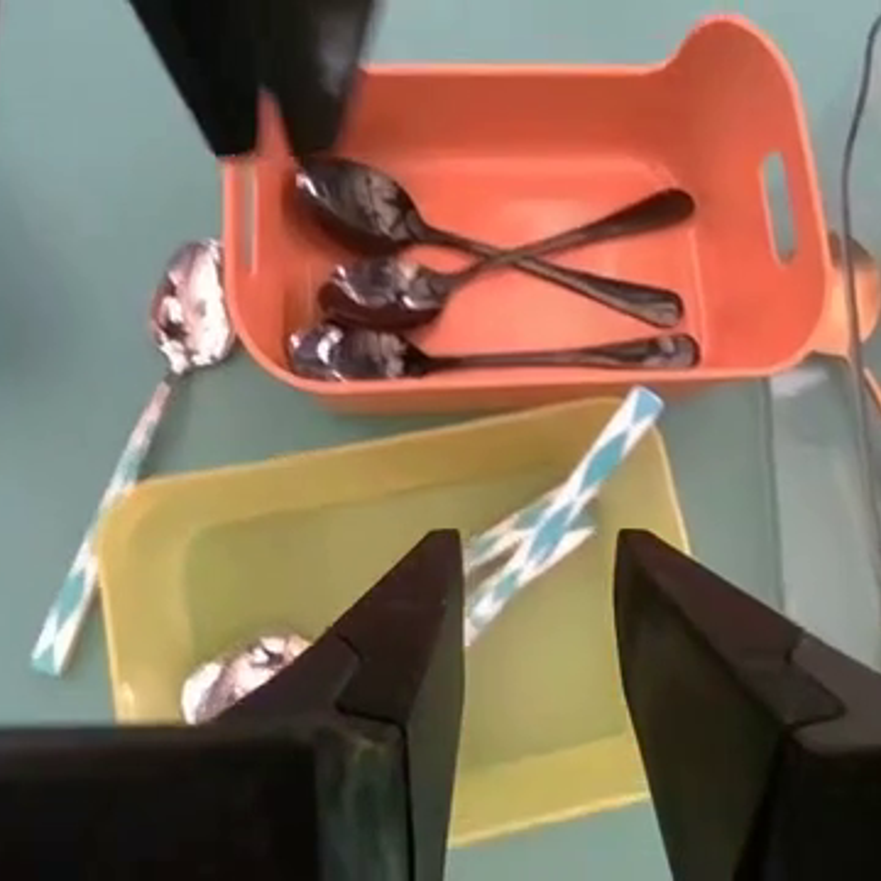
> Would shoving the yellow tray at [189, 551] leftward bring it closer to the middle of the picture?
No
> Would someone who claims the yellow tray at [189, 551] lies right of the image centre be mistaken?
Yes
